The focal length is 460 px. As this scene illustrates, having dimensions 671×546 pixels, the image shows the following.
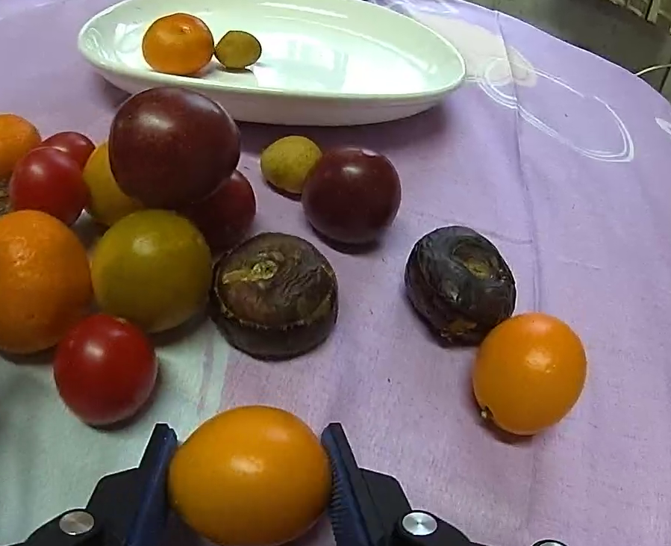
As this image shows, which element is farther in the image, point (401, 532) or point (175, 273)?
point (175, 273)

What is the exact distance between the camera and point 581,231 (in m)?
0.225

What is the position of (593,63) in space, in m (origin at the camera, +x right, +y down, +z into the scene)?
(0.327, -0.258, 0.459)

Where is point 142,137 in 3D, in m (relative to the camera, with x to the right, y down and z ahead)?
(-0.052, -0.039, 0.117)

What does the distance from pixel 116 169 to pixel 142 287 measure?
38 millimetres

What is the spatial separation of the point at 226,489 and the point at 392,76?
287 millimetres

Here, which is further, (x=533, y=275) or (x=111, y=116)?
(x=111, y=116)

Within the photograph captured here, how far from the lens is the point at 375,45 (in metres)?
0.335

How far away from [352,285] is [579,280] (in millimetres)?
115

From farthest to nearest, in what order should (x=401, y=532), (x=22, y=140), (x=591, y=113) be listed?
(x=591, y=113) → (x=22, y=140) → (x=401, y=532)

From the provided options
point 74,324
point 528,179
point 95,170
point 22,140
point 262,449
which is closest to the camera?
point 262,449

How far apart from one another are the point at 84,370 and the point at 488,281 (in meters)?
0.133

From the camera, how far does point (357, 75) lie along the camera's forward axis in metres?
0.292

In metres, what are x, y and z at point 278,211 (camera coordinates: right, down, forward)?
(-0.024, -0.026, 0.194)

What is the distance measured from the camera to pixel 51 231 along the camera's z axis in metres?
0.117

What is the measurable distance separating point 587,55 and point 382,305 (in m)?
0.527

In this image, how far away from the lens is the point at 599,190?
25.7 cm

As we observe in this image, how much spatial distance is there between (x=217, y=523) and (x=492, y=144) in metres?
0.259

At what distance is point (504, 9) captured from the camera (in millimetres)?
913

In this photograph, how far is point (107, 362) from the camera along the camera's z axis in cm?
10.7

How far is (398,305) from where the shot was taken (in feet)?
0.562

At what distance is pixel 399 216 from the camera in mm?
207

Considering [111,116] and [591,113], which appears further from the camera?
[591,113]
